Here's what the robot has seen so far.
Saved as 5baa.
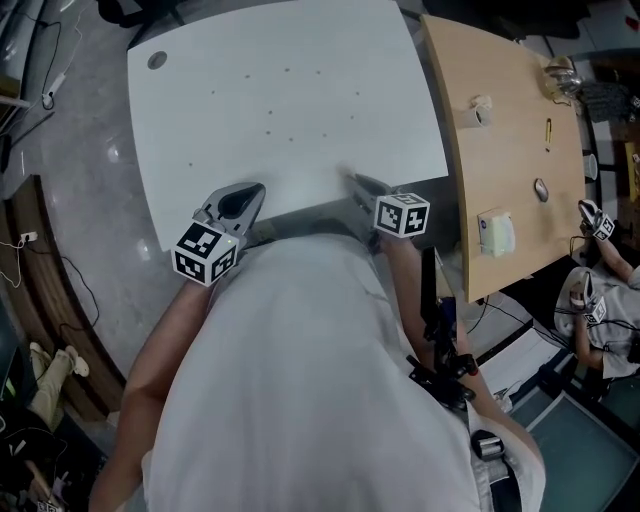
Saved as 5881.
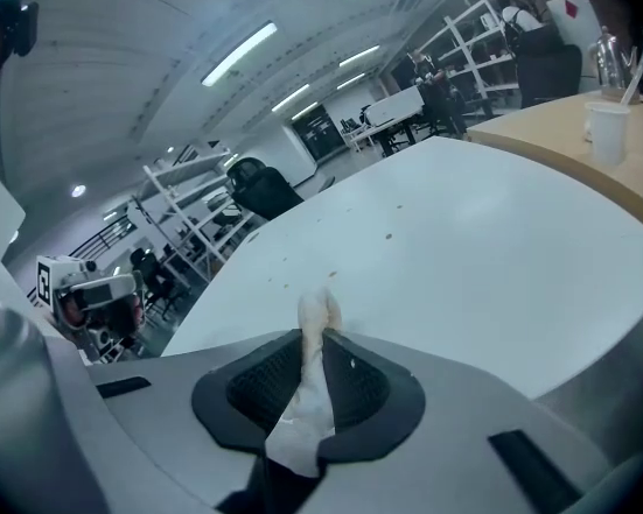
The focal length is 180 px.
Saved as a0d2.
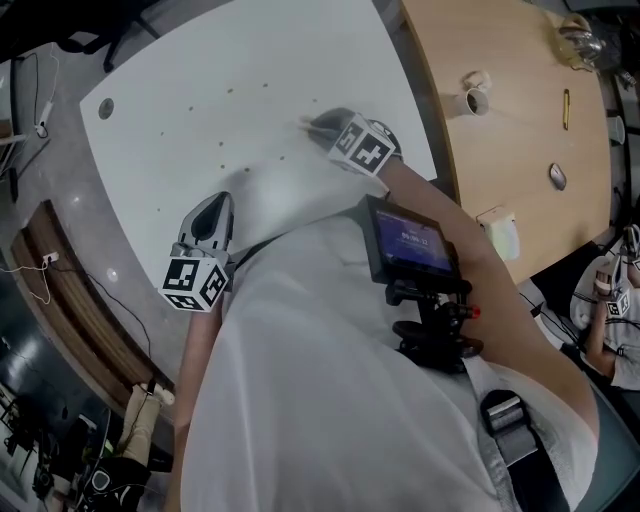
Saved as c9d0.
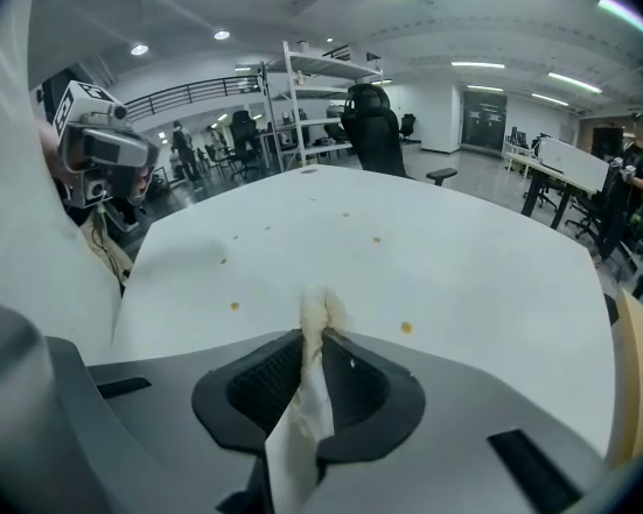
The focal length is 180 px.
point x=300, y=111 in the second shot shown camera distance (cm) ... 452.1
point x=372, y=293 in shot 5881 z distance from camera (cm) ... 17.3
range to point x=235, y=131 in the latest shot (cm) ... 229.6
